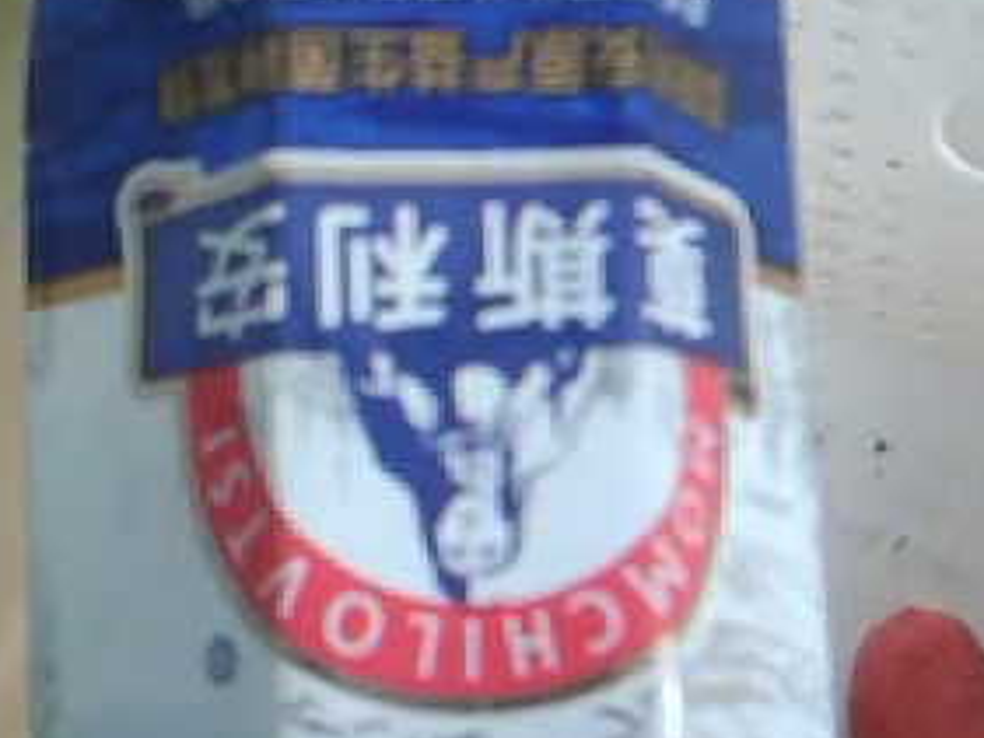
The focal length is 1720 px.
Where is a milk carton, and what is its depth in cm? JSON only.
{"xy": [432, 687], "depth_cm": 9.0}
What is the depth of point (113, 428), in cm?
9.7
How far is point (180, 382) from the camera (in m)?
0.095
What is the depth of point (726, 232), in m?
0.102
